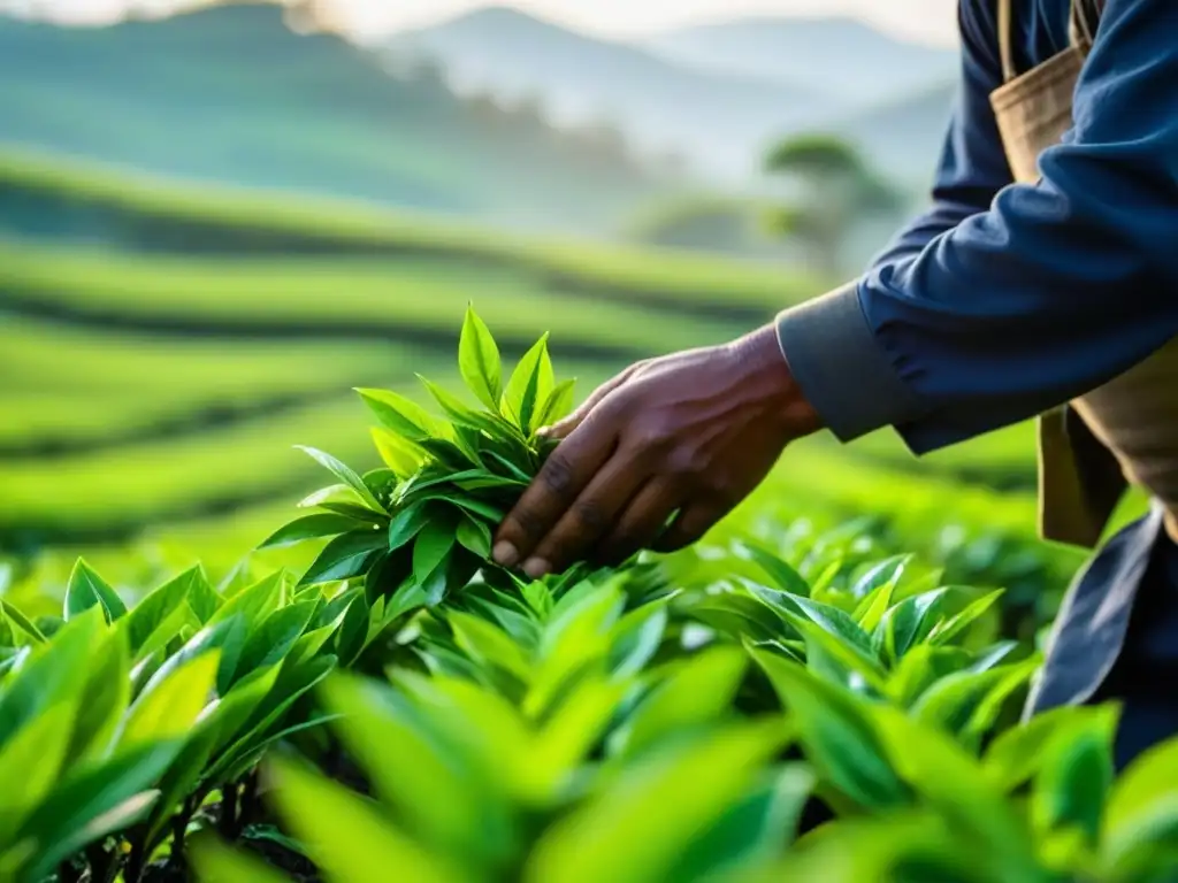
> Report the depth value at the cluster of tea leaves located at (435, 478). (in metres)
It's 0.989 m away.
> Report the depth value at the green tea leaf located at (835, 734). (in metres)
It's 0.719 m away.
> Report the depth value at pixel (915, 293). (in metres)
It's 1.059 m away.
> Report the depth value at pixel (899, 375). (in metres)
It's 1.075 m away.
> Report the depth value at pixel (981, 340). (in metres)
It's 1.064 m away.
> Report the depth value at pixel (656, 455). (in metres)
It's 1.047 m away.
